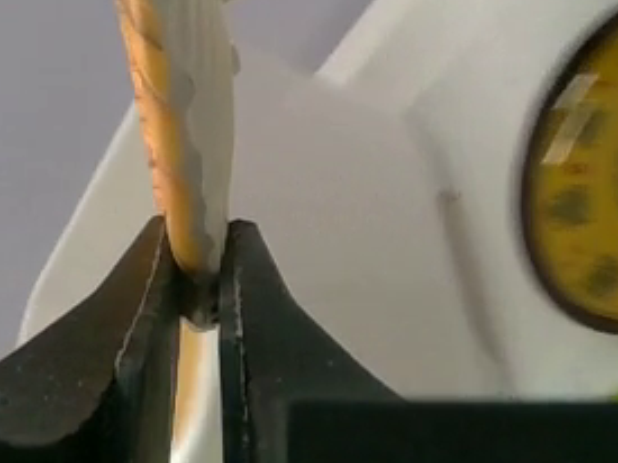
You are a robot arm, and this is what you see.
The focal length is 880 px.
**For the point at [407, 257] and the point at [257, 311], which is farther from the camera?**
the point at [407, 257]

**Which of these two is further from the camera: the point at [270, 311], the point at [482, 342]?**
the point at [482, 342]

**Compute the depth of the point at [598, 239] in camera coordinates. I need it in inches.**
approx. 15.7 inches

